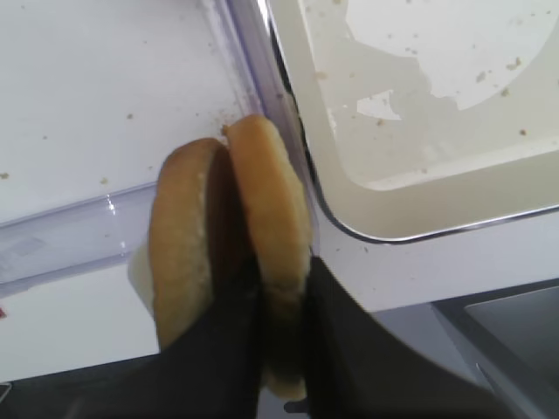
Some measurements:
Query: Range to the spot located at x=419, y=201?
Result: 17.3 cm.
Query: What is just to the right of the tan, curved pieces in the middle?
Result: A cream-coloured tray with rounded corners is next to them on the right.
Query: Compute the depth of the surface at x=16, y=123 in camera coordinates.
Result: 17.4 cm.
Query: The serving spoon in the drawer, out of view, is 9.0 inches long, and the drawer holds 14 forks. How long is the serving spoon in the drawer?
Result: 9.0 inches
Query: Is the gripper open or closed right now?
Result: It looks mostly closed
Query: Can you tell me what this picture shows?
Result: It is a close-up from above of tan, bread-like pieces at a blurry dark gripper, with a cream tray and a clear-edged container scattered with crumbs.
